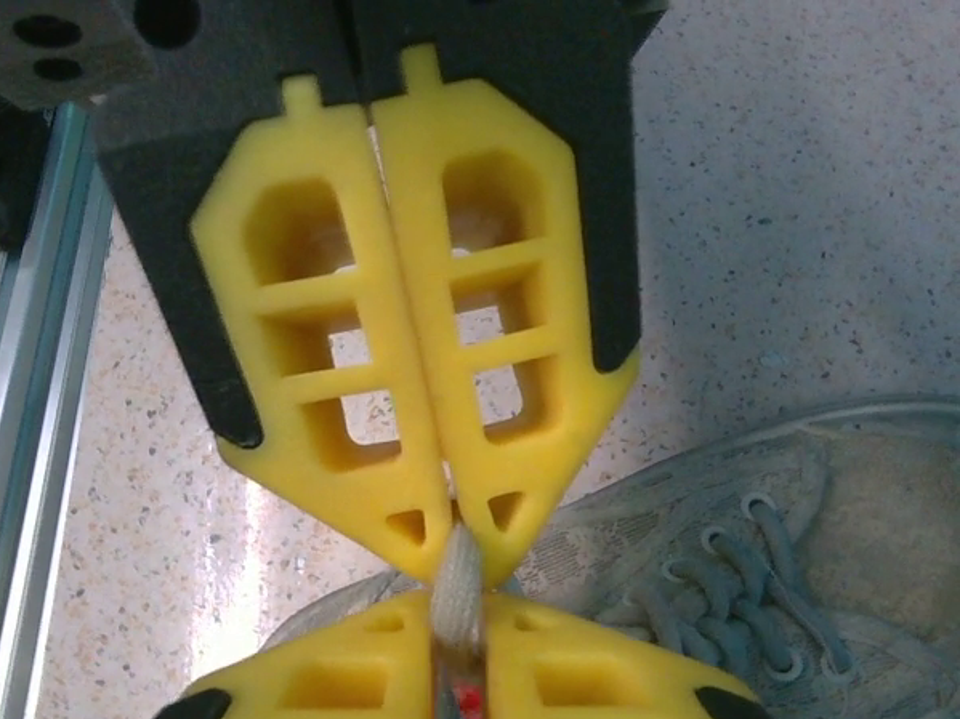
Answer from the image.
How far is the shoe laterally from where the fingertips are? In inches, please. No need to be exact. right: 3 inches
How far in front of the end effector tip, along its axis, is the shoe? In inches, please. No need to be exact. ~2 inches
